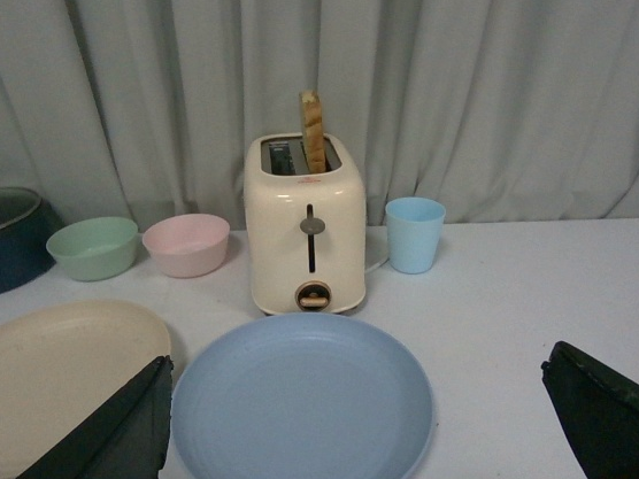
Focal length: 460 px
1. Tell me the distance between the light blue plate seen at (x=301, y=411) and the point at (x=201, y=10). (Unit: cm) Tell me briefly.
That's roughly 46.9 centimeters.
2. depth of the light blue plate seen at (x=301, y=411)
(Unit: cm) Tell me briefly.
Its depth is about 40.8 centimeters.
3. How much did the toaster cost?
Can't tell from the photo.
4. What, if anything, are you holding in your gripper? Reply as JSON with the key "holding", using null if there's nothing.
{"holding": null}
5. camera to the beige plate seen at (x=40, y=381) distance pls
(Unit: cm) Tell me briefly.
Roughly 44.2 centimeters from the viewpoint.
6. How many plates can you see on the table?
Two plates.
